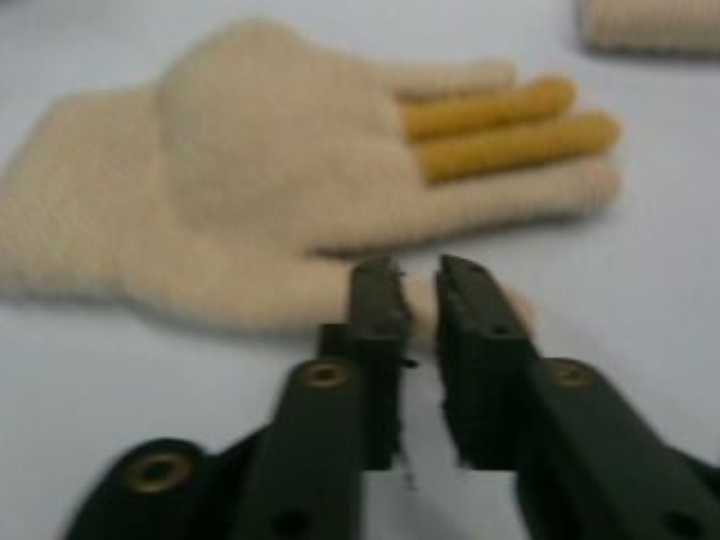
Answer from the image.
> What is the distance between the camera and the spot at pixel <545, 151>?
14.9 cm
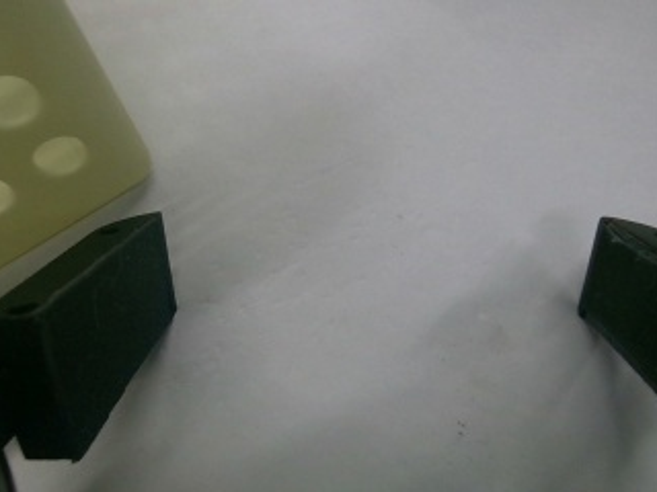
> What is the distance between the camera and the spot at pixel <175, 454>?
8.7 cm
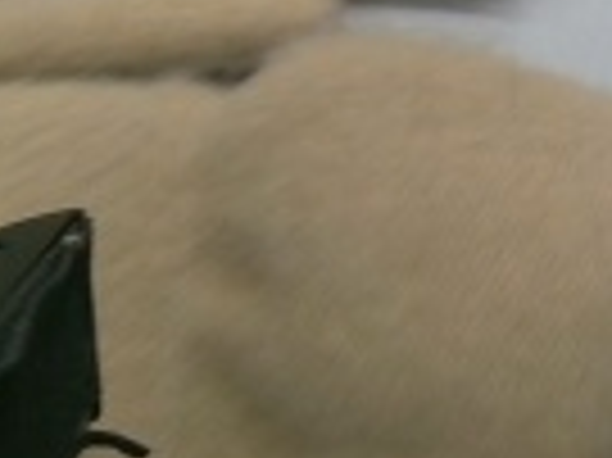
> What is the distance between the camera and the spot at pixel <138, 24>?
14.6 cm
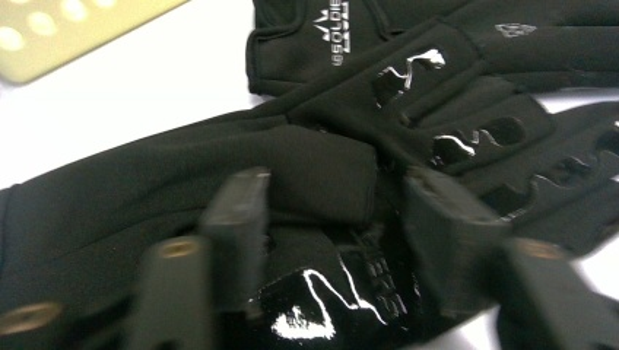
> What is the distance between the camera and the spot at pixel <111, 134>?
13.8 cm
